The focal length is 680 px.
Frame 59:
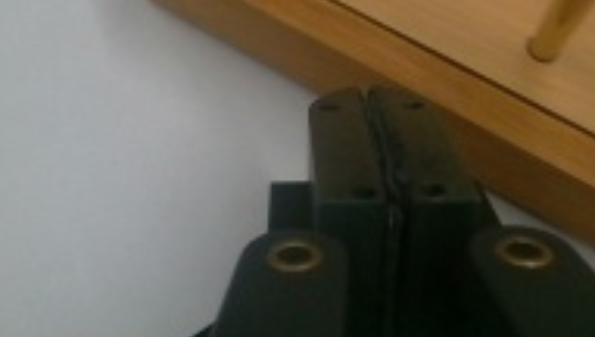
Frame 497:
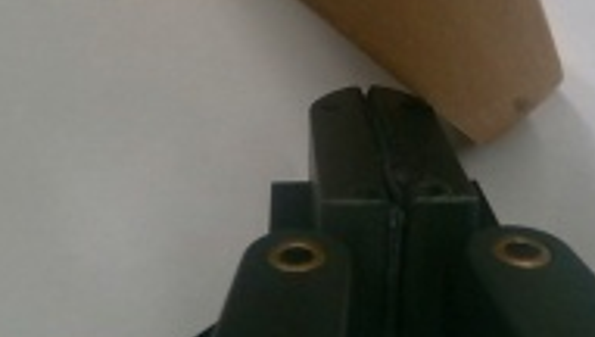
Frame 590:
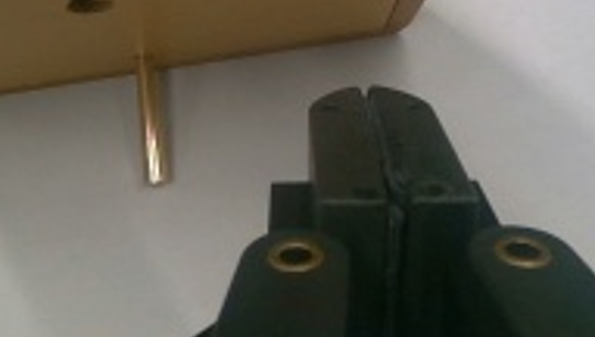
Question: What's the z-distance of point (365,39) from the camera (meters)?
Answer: 0.227 m.

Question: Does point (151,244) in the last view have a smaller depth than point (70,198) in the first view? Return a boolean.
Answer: False

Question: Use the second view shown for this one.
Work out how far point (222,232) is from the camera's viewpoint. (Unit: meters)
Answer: 0.130 m.

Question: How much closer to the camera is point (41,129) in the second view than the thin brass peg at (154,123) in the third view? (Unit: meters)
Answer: 0.069 m.

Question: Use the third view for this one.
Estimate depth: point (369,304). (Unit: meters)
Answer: 0.081 m.

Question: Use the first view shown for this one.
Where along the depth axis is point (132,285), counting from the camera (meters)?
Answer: 0.123 m.

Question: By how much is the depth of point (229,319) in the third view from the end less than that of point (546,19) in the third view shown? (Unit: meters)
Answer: 0.164 m.

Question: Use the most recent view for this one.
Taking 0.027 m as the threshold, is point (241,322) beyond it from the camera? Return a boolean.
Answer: True

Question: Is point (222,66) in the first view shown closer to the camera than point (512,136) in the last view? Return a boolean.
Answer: True

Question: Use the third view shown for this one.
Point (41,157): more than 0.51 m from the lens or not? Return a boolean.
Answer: False

